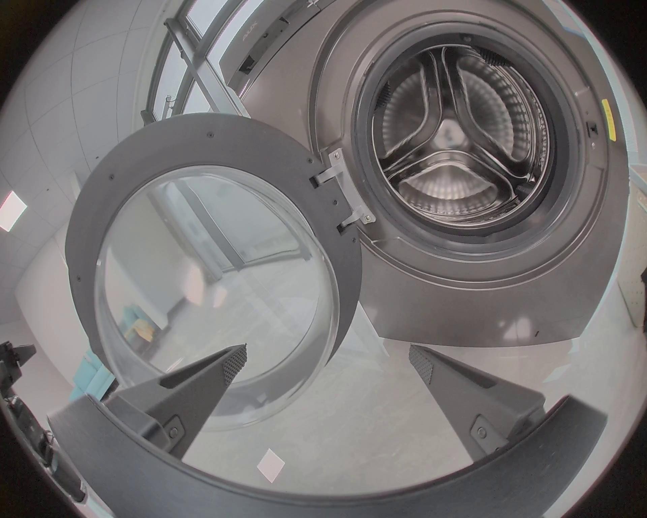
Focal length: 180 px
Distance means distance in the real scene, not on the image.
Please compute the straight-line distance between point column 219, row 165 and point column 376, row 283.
Around 34.6 cm.

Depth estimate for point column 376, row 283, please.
Around 36.8 cm.

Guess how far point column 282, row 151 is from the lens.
Around 19.6 cm.

